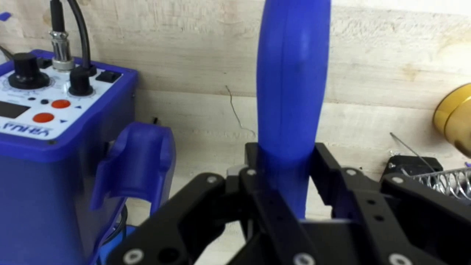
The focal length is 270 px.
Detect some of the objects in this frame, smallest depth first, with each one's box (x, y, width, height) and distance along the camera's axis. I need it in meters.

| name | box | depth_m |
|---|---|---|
| blue soldering station | [0, 0, 175, 265] | 0.175 |
| thin wire | [68, 0, 23, 70] | 0.232 |
| gold metal container | [433, 84, 38, 74] | 0.265 |
| metal spring soldering holder | [409, 168, 62, 33] | 0.298 |
| thin wire | [102, 205, 26, 40] | 0.371 |

